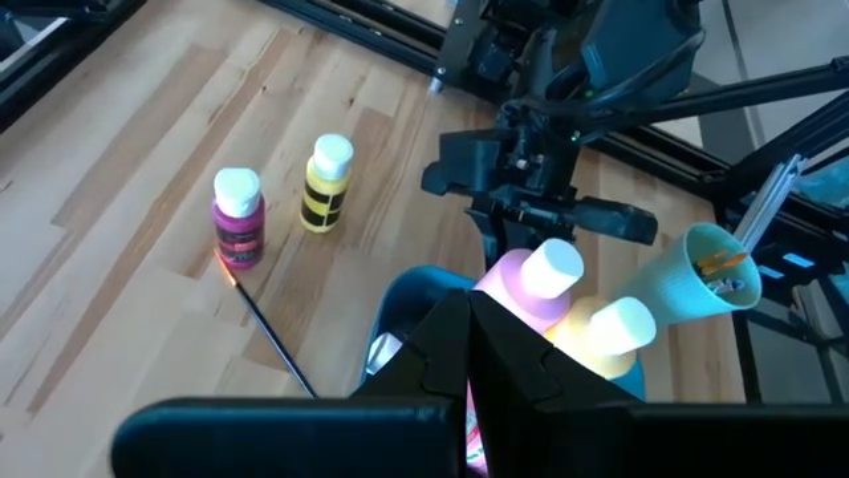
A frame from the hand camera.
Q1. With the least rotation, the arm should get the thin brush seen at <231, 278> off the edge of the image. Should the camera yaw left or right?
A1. right

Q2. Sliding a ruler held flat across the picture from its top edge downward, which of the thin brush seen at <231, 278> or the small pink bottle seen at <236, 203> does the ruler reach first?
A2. the small pink bottle

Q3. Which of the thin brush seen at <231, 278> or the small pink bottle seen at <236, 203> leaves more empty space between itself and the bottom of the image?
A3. the small pink bottle

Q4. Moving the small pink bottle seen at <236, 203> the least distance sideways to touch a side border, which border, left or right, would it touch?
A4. left

